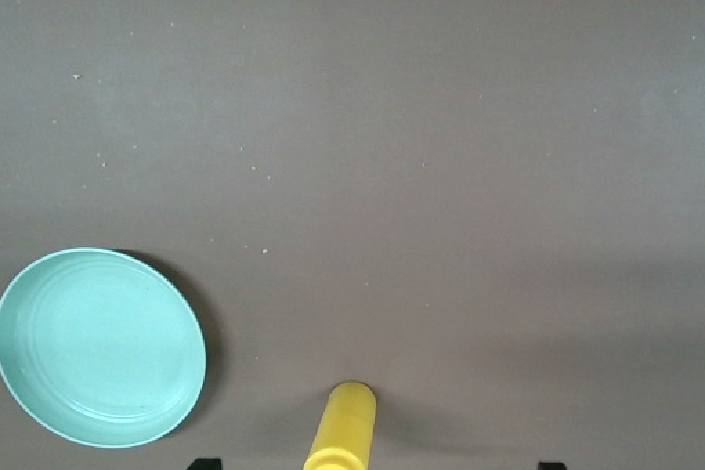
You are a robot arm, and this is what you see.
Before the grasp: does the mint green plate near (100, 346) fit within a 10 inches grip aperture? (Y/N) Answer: Y
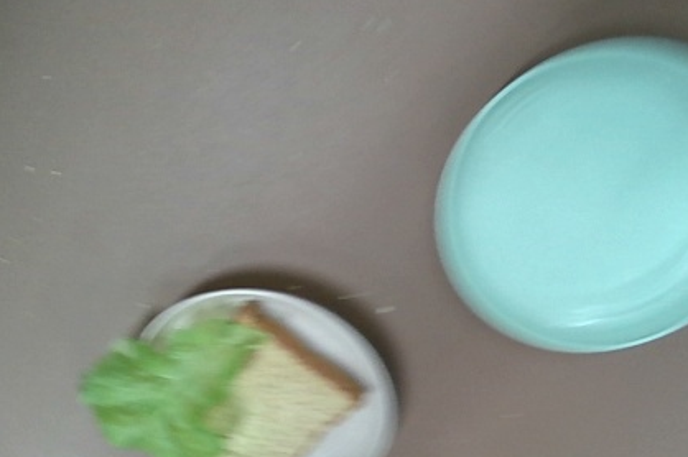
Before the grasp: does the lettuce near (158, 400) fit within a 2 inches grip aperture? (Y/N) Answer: N
